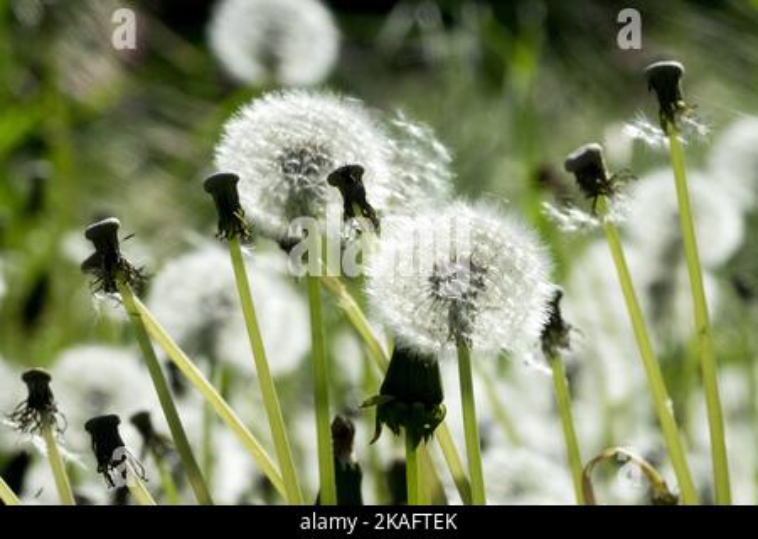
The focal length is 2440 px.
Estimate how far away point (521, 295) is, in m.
0.590
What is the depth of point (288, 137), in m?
0.623
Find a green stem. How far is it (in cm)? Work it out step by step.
Position in the image: (703, 324)
Opposite edges: (672, 128), (726, 502)
Size in the image = √((726 - 672)² + (502 - 128)²) = 378 px
True size ≈ 9.5 cm
Distance = focal length × true size / size in the image = 2440 × 9.5 / 378 = 61.3 cm
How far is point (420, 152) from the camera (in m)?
0.651
